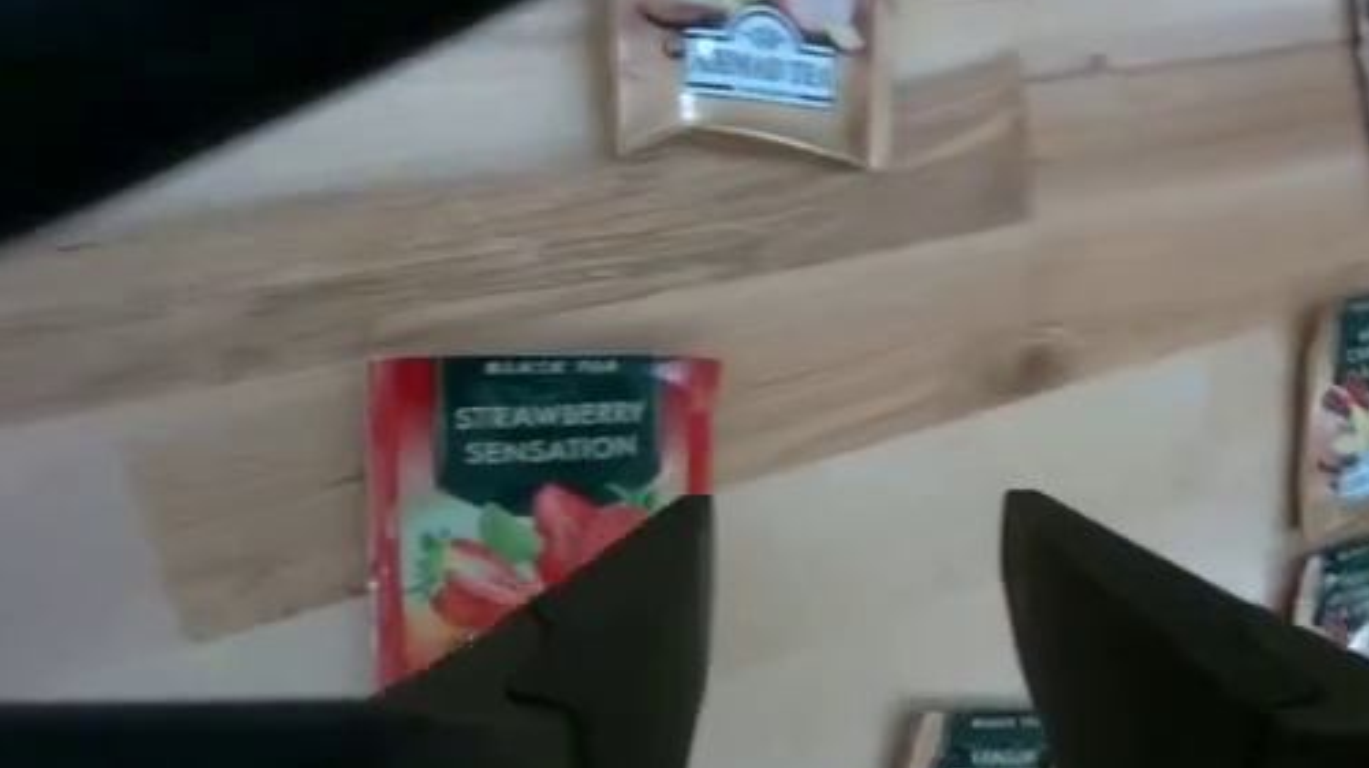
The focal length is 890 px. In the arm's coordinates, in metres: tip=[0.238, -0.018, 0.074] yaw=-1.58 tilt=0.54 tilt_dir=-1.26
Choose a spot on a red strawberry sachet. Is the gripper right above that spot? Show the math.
Red strawberry sachet: at (534, 446)
Spot straight below the gripper: (641, 414)
Offset right in the picture ≈ -0.021 m
Offset up in the picture ≈ -0.004 m
Picture right, in the arm's axes = (cos(yaw), sin(yaw)) = (cos(-1.58), sin(-1.58)) = (-0.009, -1.000)
Picture up, in the arm's axes = (-sin(yaw), cos(yaw)) = (1.000, -0.009)
Move = offset right · picture right + offset up · picture up = -0.021 · (-0.009, -1.000) + (-0.004) · (1.000, -0.009) = (-0.004, 0.021) m
Target = tip + move = (0.238, -0.018) + (-0.004, 0.021) = (0.234, 0.003) m
Distance to move = √((-0.004)² + 0.021²) = 0.021 m
Lined up (within 0.02 m)? 0.021 ≥ 0.02, so no
